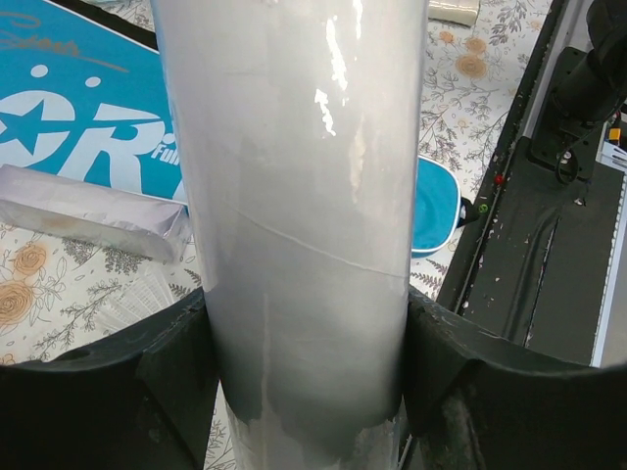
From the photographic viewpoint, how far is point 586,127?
0.43 m

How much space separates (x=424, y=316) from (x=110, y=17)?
535 mm

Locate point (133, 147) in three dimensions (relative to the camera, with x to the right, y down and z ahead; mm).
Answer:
(-184, -93, 386)

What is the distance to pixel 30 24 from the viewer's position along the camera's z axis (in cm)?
44.0

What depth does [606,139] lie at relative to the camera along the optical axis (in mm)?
448

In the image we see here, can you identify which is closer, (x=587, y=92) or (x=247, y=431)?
(x=247, y=431)

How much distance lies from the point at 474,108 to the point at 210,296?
0.45 meters

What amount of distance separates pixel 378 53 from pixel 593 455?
6.9 centimetres

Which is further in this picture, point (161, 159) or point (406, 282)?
point (161, 159)

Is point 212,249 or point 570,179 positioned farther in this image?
point 570,179

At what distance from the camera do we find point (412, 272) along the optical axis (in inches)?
14.42

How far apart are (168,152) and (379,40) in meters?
0.36

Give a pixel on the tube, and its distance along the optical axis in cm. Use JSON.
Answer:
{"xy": [294, 215], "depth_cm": 7.7}

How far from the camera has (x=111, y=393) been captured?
62mm

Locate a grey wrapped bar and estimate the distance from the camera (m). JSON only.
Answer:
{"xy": [88, 211], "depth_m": 0.318}

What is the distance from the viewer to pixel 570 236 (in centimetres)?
38.9

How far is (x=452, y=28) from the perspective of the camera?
1.665 ft

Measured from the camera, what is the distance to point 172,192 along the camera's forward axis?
14.37 inches

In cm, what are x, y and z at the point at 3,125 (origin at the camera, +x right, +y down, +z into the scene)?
(-31.8, -11.5, 38.5)
